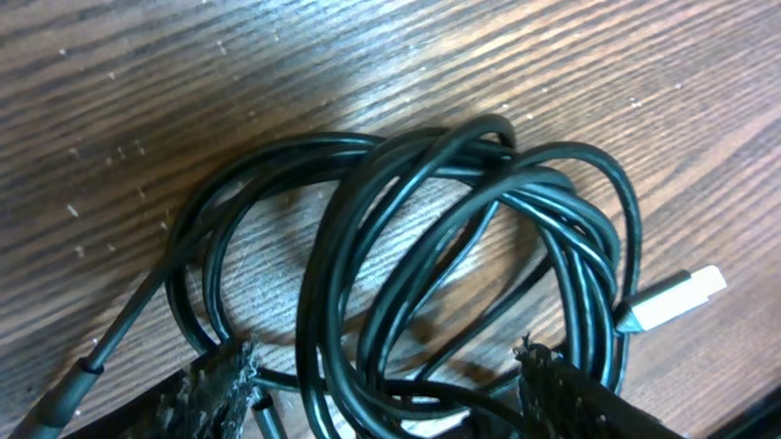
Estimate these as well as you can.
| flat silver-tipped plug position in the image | column 677, row 296 |
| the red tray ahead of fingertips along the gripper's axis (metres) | Red tray not visible. |
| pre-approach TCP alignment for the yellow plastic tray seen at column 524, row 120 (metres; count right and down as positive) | Can't see any yellow plastic tray. |
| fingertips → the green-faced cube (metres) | Green-faced cube not visible. |
